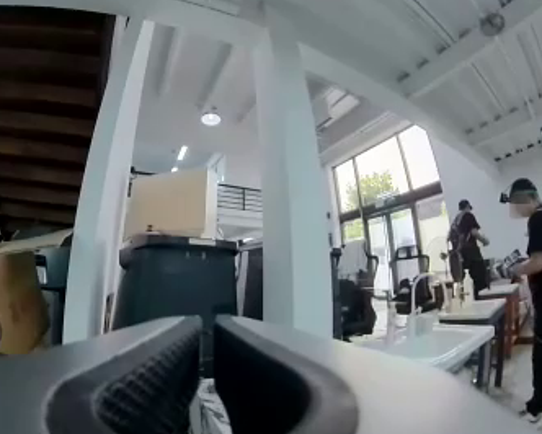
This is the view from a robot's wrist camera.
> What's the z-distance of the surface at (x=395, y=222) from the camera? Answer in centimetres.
639 cm
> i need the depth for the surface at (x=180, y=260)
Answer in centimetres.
101 cm
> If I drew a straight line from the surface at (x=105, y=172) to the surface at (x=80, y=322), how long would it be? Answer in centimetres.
64 cm
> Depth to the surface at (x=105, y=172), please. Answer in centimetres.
88 cm
